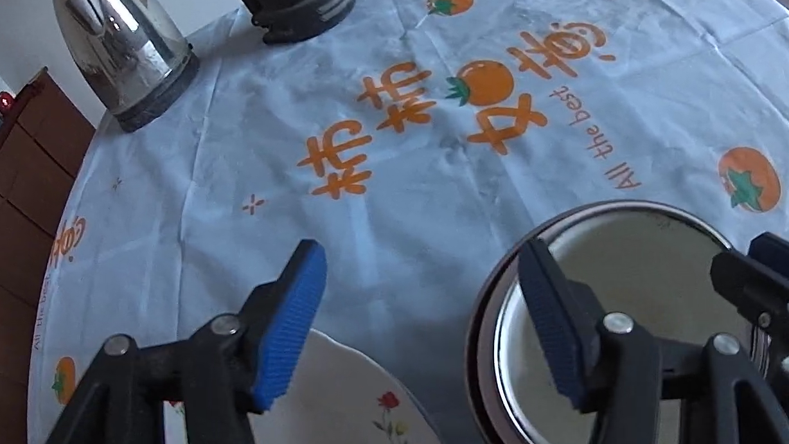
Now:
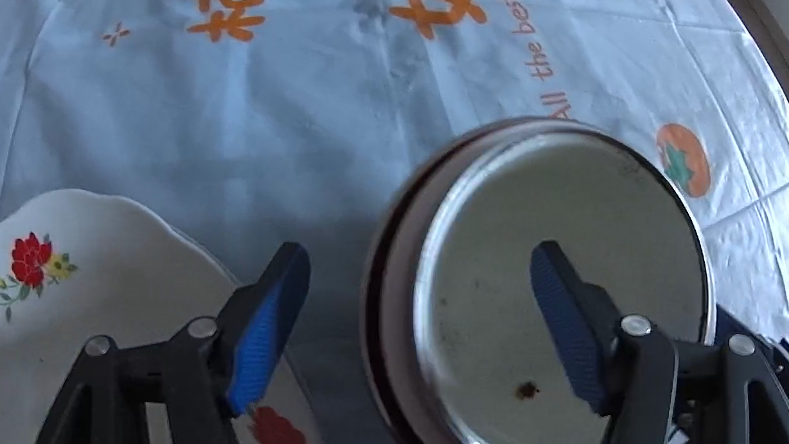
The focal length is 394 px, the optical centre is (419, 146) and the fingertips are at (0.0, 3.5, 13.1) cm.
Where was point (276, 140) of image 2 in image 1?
[402, 266]
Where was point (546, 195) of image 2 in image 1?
[601, 264]
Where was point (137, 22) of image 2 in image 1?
[268, 192]
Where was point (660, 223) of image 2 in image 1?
[704, 261]
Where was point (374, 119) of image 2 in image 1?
[474, 234]
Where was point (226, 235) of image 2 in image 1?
[375, 342]
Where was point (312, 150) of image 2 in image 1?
[431, 269]
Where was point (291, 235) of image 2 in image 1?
[424, 335]
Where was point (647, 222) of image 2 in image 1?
[694, 264]
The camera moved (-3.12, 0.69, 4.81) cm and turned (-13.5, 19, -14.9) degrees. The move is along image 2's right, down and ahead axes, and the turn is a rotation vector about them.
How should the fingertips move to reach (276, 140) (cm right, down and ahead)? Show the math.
Same point in image 1: (402, 266)
Lens distortion: too large to triangulate
Estimated depth: about 17.5 cm
Right of the camera: about -6.7 cm
Down from the camera: about -0.3 cm
Offset = (right, down, depth) - fingertips = (-6.7, -0.3, 17.5) - (0.0, 3.5, 13.1) = (-6.7, -3.8, 4.4) cm
Would closing now pinch that exact spot? no
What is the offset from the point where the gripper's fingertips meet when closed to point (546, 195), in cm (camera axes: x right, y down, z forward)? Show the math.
Same point in image 1: (601, 264)
Lens distortion: too large to triangulate
Estimated depth: about 13.2 cm
Right of the camera: about 4.4 cm
Down from the camera: about 1.7 cm
Offset = (right, down, depth) - fingertips = (4.4, 1.7, 13.2) - (0.0, 3.5, 13.1) = (4.4, -1.8, 0.1) cm
Would closing now pinch that exact spot? maybe
